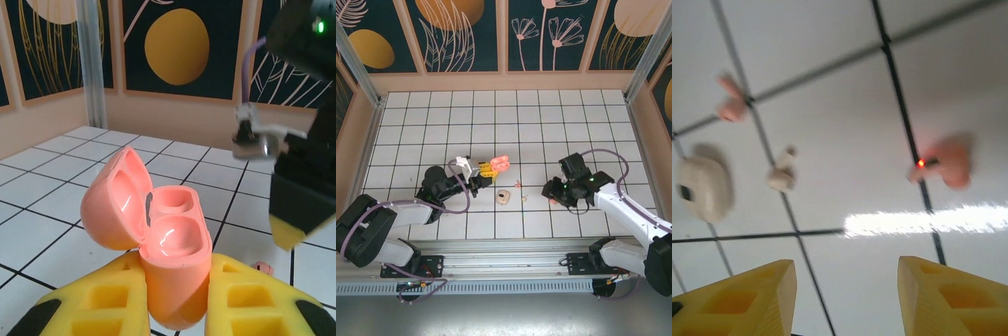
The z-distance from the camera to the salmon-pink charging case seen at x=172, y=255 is 81mm.
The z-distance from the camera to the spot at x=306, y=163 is 226mm.
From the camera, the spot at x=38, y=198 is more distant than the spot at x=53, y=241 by 97mm.
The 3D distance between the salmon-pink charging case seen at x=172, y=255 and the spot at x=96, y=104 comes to 822mm.
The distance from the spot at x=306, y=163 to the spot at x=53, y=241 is 326mm.
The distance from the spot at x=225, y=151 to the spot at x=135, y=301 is 642mm.
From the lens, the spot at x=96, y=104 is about 843mm away.
